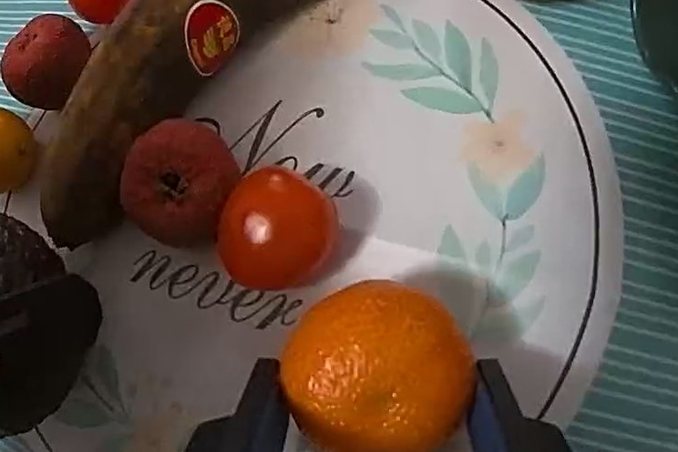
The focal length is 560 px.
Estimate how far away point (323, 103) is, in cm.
15.8
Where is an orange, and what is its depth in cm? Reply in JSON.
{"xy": [376, 368], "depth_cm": 10.3}
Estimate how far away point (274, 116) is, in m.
0.159
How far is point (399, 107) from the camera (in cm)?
15.3
